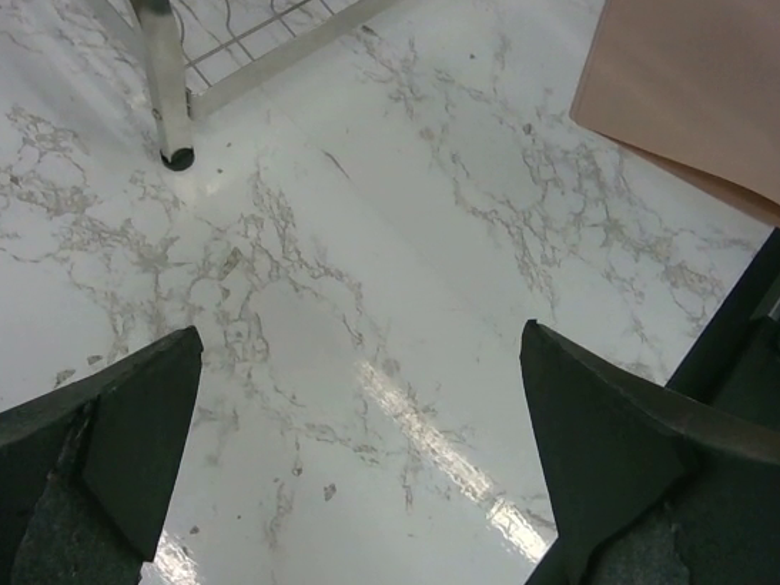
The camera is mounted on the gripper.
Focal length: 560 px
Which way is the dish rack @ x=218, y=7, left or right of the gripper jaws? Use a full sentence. Aligning the TCP with the dish rack @ x=218, y=7 requires a shift to the left.
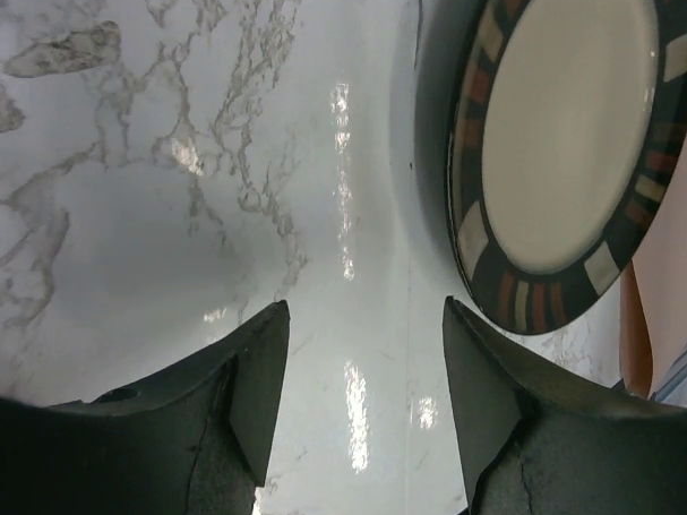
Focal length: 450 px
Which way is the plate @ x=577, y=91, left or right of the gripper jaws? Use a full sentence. Aligning the TCP with the plate @ x=577, y=91 requires a shift to the right.
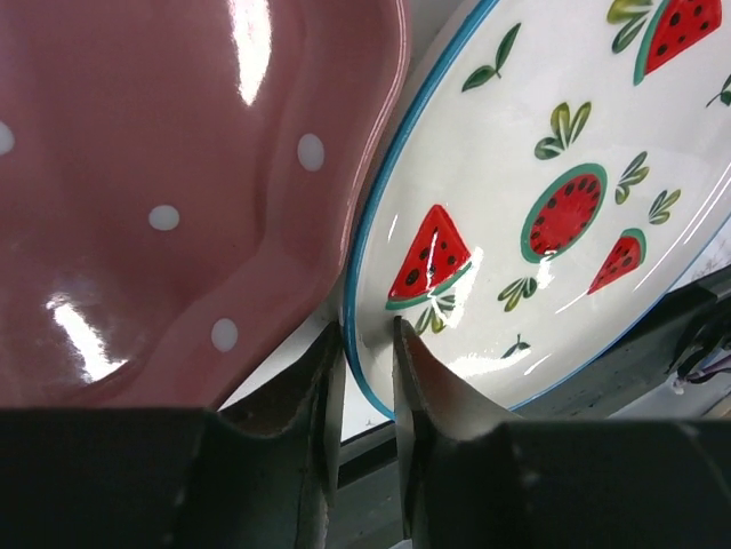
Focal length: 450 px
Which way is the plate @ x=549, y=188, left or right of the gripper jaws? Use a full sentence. Aligning the TCP with the plate @ x=549, y=188 requires a shift to the right.
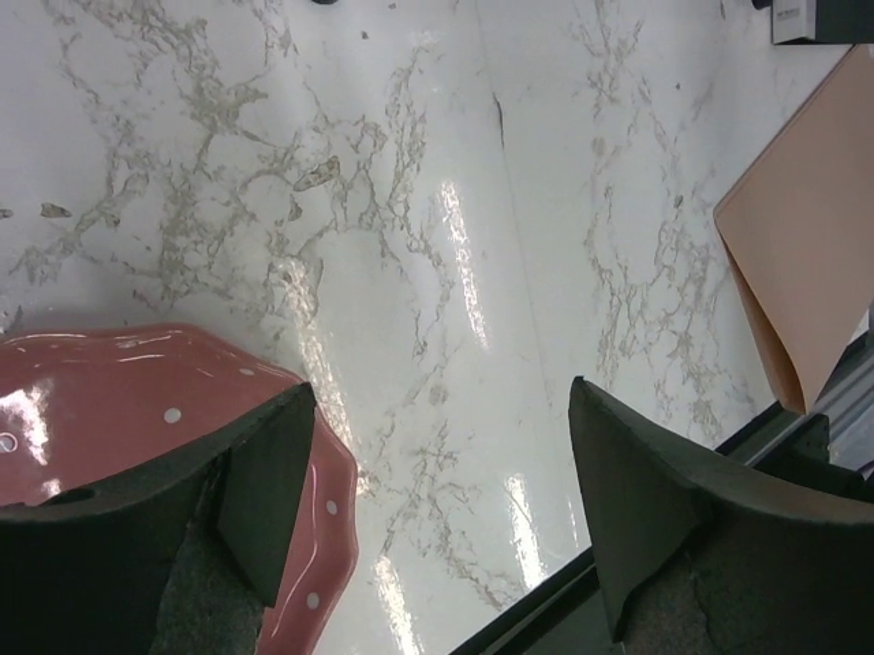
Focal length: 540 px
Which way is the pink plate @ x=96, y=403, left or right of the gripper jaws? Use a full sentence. Aligning the TCP with the pink plate @ x=96, y=403 requires a shift to the left.
